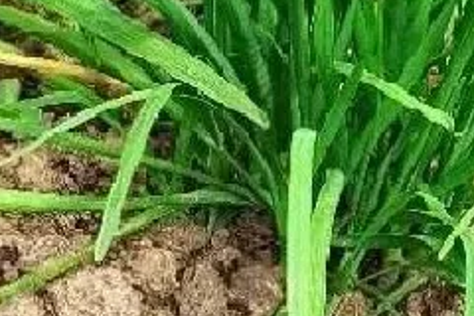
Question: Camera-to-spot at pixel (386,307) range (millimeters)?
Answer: 706

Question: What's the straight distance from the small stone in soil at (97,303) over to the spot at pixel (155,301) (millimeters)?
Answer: 18

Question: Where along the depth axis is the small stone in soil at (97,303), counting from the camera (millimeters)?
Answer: 703

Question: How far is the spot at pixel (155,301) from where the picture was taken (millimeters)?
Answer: 710

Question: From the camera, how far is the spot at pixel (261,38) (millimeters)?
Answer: 685

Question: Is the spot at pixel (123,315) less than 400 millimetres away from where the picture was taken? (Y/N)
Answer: N.

